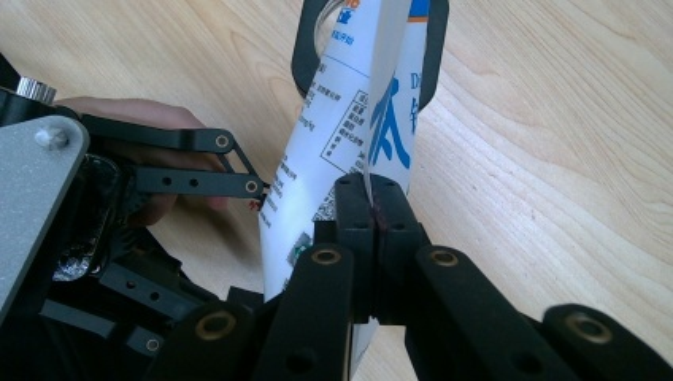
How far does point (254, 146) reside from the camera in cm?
25.1

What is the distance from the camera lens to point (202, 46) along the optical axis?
0.842 feet

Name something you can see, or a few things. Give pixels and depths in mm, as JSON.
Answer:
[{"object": "pouch", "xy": [349, 150], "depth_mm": 134}, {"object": "table", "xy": [556, 159], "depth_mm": 251}]

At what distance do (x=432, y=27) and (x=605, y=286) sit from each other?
22.0 cm

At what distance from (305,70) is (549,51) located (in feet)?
0.657

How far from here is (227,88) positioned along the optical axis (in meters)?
0.254

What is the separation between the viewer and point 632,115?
25.3 centimetres

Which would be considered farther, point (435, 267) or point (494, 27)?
point (494, 27)

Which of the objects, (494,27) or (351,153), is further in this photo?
(494,27)

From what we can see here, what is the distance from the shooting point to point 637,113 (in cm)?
25.3

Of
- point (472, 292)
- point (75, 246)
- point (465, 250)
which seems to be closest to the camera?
point (472, 292)

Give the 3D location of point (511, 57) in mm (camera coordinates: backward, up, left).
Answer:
(-256, 99, -131)

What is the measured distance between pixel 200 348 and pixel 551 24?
0.313 meters

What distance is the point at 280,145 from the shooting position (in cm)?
25.1

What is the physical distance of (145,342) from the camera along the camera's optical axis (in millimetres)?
142

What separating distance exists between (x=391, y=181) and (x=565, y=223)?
0.663ft

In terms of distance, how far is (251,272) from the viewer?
245 millimetres

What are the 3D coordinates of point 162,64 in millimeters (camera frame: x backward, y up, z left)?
(-256, 94, 129)
